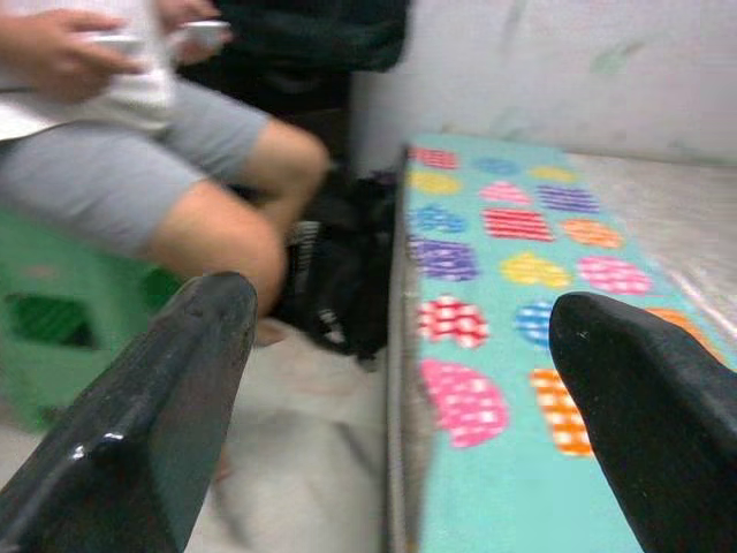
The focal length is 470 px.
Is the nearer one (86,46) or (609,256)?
(86,46)

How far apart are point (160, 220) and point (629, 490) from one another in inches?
24.21

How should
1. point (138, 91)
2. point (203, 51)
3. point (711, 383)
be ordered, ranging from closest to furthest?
point (711, 383) → point (138, 91) → point (203, 51)

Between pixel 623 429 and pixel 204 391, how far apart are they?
6.8 cm

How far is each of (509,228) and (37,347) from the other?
91.7 centimetres

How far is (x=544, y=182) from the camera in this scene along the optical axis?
1.205 m

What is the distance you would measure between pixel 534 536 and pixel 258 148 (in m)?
0.747

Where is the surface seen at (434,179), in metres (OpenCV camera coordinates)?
(0.150, -0.236, 1.145)

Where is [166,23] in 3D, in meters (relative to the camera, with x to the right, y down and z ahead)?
(-0.340, -0.417, 0.774)

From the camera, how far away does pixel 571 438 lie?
1.762ft

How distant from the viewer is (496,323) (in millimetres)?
707

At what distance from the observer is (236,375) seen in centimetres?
9.5

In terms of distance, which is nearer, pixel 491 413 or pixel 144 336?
pixel 144 336

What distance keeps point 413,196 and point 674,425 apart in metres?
1.006

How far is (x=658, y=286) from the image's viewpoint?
0.834 metres

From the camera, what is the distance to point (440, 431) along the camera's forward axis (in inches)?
20.60

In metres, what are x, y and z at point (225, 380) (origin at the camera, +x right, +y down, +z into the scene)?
(-0.027, 0.019, 0.085)

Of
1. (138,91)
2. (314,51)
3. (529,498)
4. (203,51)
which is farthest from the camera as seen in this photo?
(314,51)

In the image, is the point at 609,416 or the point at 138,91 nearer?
the point at 609,416

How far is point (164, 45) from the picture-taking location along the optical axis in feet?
2.567

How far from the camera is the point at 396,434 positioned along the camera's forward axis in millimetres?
594

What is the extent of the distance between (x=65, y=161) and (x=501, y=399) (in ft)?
2.016

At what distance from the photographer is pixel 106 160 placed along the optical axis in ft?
1.963
